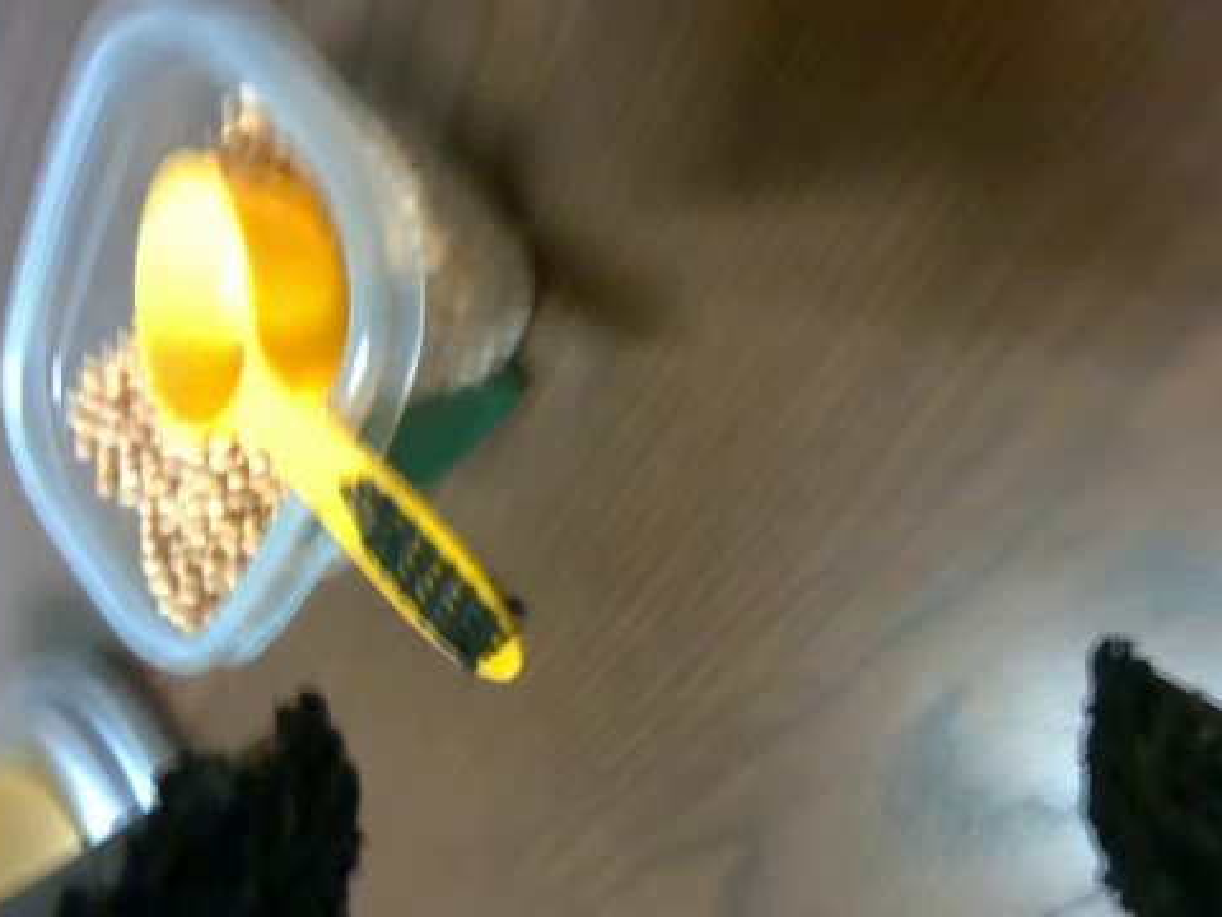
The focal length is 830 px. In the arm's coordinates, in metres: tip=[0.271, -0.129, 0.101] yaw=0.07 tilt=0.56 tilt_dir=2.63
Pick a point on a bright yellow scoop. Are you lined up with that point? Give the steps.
Bright yellow scoop: pixel (276, 365)
Where the gripper would land: (914, 547)
Gap right in the image ≈ -0.123 m
Gap up in the image ≈ 0.042 m
Image right, in the arm's axes = (cos(yaw), sin(yaw)) = (cos(0.07), sin(0.07)) = (0.998, 0.070)
Image up, in the arm's axes = (-sin(yaw), cos(yaw)) = (-0.070, 0.998)
Move = gap right × image right + gap up × image up = -0.123 × (0.998, 0.070) + 0.042 × (-0.070, 0.998) = (-0.126, 0.033) m
New position = tip + move = (0.271, -0.129) + (-0.126, 0.033) = (0.145, -0.096) m
Distance to move = √((-0.126)² + 0.033²) = 0.130 m
Lined up (within 0.02 m)? 0.130 ≥ 0.02, so no
